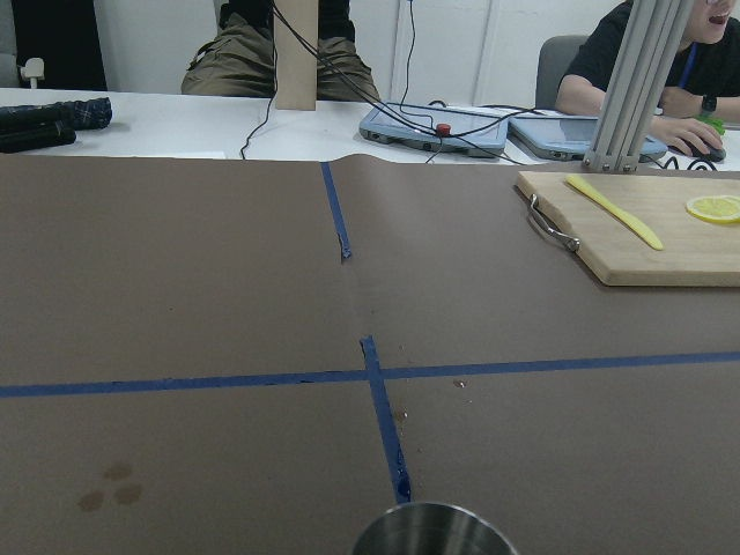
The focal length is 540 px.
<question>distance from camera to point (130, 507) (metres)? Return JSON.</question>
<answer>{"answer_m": 0.27}</answer>
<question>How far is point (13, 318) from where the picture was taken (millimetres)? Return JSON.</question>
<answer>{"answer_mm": 389}</answer>
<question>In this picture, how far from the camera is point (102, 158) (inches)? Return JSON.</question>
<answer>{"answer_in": 25}</answer>
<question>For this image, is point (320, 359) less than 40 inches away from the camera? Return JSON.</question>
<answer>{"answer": true}</answer>
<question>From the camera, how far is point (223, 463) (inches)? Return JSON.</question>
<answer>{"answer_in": 12}</answer>
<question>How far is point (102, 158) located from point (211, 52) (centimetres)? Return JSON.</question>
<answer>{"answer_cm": 90}</answer>
